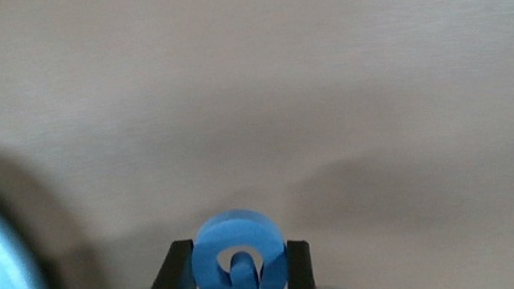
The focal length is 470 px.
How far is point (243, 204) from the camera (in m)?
0.22
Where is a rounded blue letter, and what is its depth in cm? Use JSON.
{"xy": [238, 259], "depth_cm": 15.1}
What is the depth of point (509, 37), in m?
0.19
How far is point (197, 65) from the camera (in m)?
0.21
